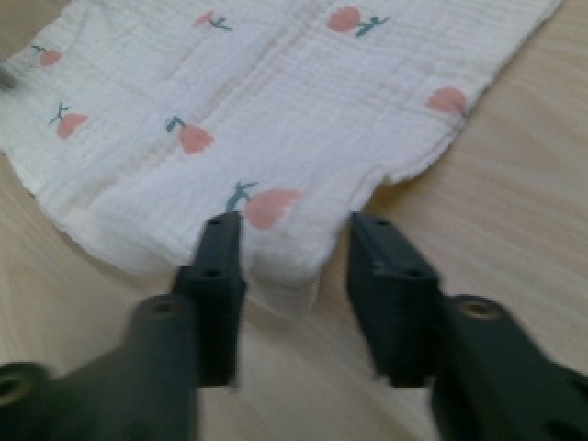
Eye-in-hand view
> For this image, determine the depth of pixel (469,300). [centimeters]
7.4 cm
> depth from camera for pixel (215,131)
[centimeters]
17.9 cm
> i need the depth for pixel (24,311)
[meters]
0.155 m
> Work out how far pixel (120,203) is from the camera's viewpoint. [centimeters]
16.5 cm
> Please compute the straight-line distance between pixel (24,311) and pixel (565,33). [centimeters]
25.3 cm
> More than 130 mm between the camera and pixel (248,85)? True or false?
True
